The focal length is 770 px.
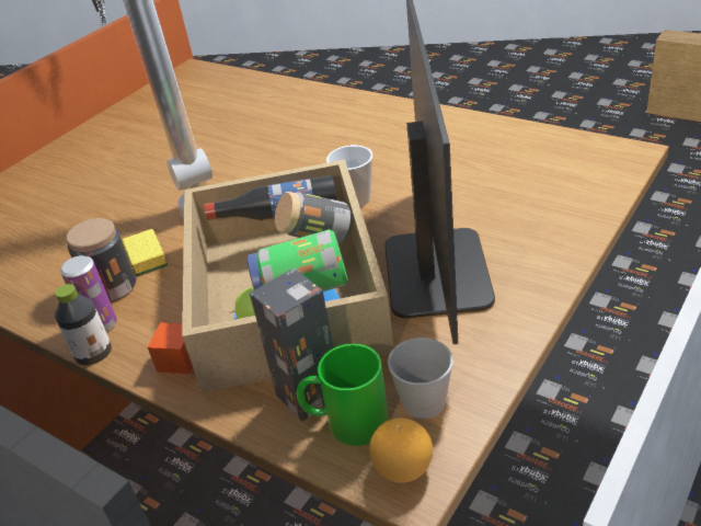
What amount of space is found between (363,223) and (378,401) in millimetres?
345

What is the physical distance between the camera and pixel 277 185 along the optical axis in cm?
135.7

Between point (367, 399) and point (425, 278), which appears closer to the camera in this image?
point (367, 399)

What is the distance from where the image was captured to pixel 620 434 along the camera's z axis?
2075 mm

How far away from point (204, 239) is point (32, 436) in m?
1.000

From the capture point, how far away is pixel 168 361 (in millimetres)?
1194

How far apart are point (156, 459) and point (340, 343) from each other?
1.252 m

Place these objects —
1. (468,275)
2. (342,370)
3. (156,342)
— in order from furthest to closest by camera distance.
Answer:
(468,275)
(156,342)
(342,370)

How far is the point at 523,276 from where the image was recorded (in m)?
1.292

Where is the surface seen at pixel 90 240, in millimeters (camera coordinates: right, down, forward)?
(-440, -38, 1300)

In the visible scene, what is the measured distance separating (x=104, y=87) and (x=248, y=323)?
114.2 cm

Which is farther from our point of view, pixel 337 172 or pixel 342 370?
pixel 337 172

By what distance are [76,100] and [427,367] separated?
1.268m

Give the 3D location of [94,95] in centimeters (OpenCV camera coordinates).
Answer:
(-65.4, -42.7, 196.3)

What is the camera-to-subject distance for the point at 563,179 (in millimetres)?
1504

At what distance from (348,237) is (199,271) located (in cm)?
29.0

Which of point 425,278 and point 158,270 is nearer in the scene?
point 425,278

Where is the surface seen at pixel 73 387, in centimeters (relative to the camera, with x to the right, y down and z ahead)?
(-78.0, 35.1, 216.7)

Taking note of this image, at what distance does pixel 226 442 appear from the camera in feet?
3.597

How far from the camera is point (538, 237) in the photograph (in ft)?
4.497

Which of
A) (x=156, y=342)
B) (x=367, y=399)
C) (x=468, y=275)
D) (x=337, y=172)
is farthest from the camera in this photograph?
(x=337, y=172)

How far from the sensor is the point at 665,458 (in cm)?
105.1

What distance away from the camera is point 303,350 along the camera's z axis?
1.035 m
